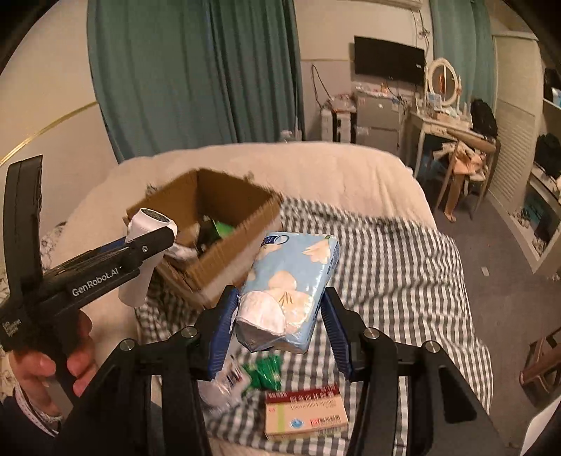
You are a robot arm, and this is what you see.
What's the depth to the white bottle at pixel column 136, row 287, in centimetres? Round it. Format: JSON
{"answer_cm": 17}

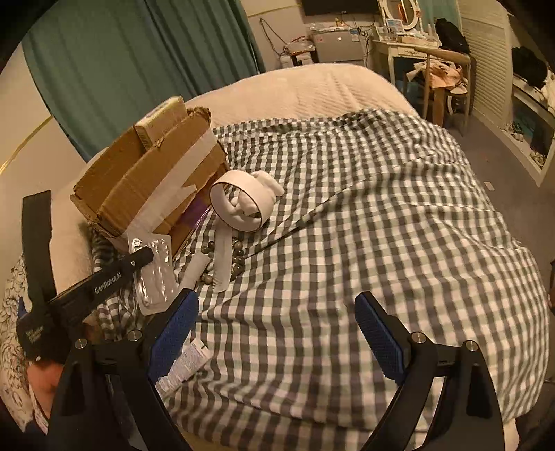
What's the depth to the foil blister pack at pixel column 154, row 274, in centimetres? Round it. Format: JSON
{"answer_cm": 18}

